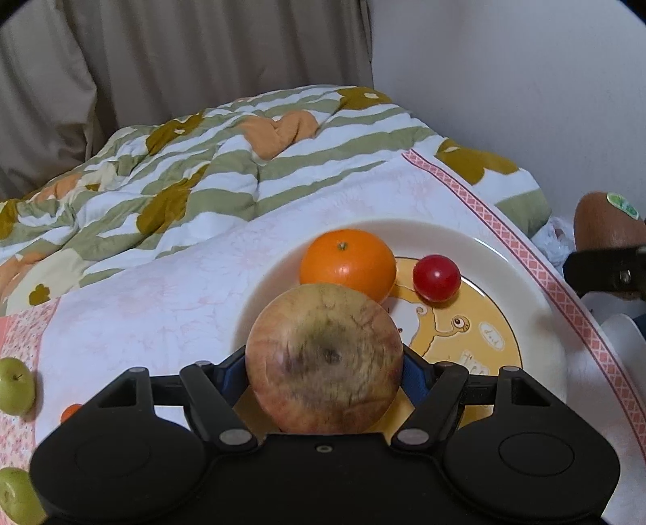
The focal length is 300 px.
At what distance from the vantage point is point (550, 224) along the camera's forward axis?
59.5cm

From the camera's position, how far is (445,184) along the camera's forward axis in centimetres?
28.3

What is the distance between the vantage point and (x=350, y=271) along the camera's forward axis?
0.169 meters

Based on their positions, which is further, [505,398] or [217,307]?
[217,307]

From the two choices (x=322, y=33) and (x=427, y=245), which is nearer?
(x=427, y=245)

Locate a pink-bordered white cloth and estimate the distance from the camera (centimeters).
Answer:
(161, 294), 22.8 centimeters

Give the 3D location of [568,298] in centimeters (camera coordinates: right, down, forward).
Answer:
(19.8, 1.3, 18.6)

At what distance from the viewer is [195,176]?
0.657 metres

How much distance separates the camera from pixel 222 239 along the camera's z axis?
0.889 ft

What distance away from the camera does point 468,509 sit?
3.8 cm

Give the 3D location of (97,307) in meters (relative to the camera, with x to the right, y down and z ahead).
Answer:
(-0.216, 0.024, 0.227)

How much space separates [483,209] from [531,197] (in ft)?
0.921

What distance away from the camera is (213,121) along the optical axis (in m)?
0.843

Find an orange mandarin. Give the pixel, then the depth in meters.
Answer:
(348, 265), 0.170 meters

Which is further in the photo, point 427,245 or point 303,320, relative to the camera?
point 427,245

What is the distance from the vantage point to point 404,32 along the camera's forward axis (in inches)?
30.11

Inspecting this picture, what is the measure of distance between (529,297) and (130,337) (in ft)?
0.979

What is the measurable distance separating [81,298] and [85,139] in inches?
42.98

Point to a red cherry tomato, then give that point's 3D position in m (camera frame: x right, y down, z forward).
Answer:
[436,278], at (0.072, -0.002, 0.185)

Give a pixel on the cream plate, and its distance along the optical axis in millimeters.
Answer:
(525, 299), 171 millimeters

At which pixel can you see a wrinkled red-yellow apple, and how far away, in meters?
(324, 357), 0.112 meters

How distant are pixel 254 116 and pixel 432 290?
32.07 inches
